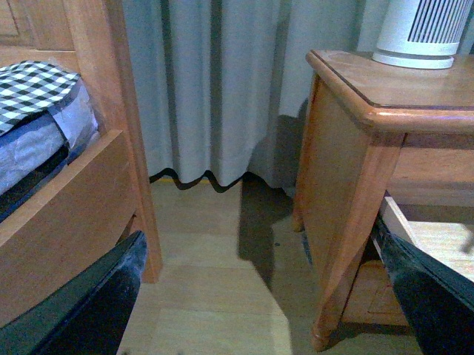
For alignment with the nightstand at (348, 186), would you move the gripper left or right?
right
Along the direction of approach, how far does the nightstand at (348, 186) lie ahead of the tips? Report lengths in millimetres.
260 mm
